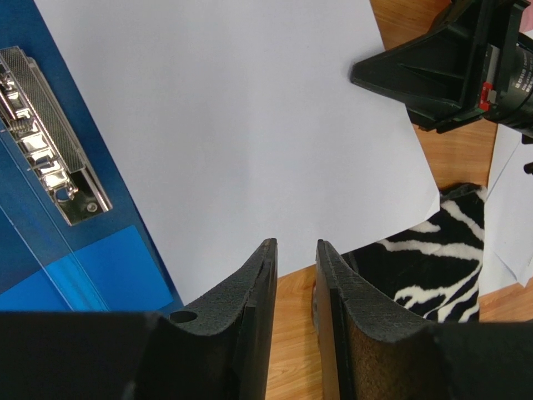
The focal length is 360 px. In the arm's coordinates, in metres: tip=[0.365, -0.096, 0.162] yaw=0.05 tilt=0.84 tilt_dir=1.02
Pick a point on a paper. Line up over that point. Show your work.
Paper: at (264, 151)
Going straight down, the gripper lands at: (192, 192)
Gap right in the image ≈ 0.060 m
Gap up in the image ≈ 0.028 m
Image right, in the arm's axes = (cos(yaw), sin(yaw)) = (cos(0.05), sin(0.05)) = (0.999, 0.050)
Image up, in the arm's axes = (-sin(yaw), cos(yaw)) = (-0.050, 0.999)
Move = gap right × image right + gap up × image up = 0.060 × (0.999, 0.050) + 0.028 × (-0.050, 0.999) = (0.059, 0.031) m
Target = tip + move = (0.365, -0.096) + (0.059, 0.031) = (0.424, -0.065) m
Distance to move = √(0.059² + 0.031²) = 0.067 m
Lined up before moving (within 0.02 m)? 0.067 ≥ 0.02, so no
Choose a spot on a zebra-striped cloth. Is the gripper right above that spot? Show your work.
Zebra-striped cloth: at (422, 264)
Going straight down, the gripper lands at: (192, 192)
Gap right in the image ≈ 0.220 m
Gap up in the image ≈ -0.088 m
Image right, in the arm's axes = (cos(yaw), sin(yaw)) = (cos(0.05), sin(0.05)) = (0.999, 0.050)
Image up, in the arm's axes = (-sin(yaw), cos(yaw)) = (-0.050, 0.999)
Move = gap right × image right + gap up × image up = 0.220 × (0.999, 0.050) + (-0.088) × (-0.050, 0.999) = (0.224, -0.077) m
Target = tip + move = (0.365, -0.096) + (0.224, -0.077) = (0.589, -0.173) m
Distance to move = √(0.224² + (-0.077)²) = 0.237 m
Lined up (within 0.02 m)? 0.237 ≥ 0.02, so no
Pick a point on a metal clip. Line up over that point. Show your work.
Metal clip: at (15, 86)
Going straight down, the gripper lands at: (192, 192)
Gap right in the image ≈ -0.099 m
Gap up in the image ≈ 0.070 m
Image right, in the arm's axes = (cos(yaw), sin(yaw)) = (cos(0.05), sin(0.05)) = (0.999, 0.050)
Image up, in the arm's axes = (-sin(yaw), cos(yaw)) = (-0.050, 0.999)
Move = gap right × image right + gap up × image up = -0.099 × (0.999, 0.050) + 0.070 × (-0.050, 0.999) = (-0.102, 0.065) m
Target = tip + move = (0.365, -0.096) + (-0.102, 0.065) = (0.263, -0.031) m
Distance to move = √((-0.102)² + 0.065²) = 0.121 m
Lined up before moving (within 0.02 m)? 0.121 ≥ 0.02, so no
